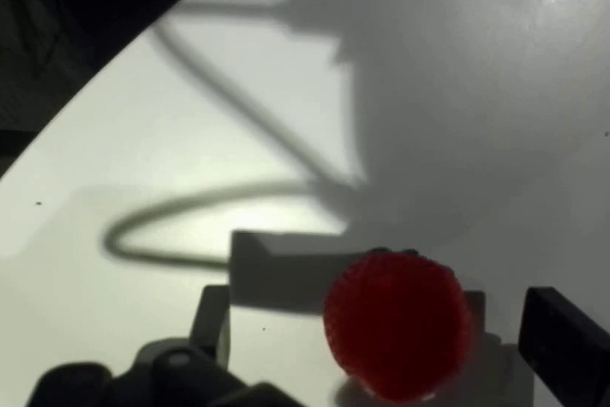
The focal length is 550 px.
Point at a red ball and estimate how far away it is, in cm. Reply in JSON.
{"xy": [396, 318], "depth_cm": 15.9}
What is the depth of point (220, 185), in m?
0.196
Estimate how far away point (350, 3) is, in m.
0.180
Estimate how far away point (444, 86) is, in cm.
18.1
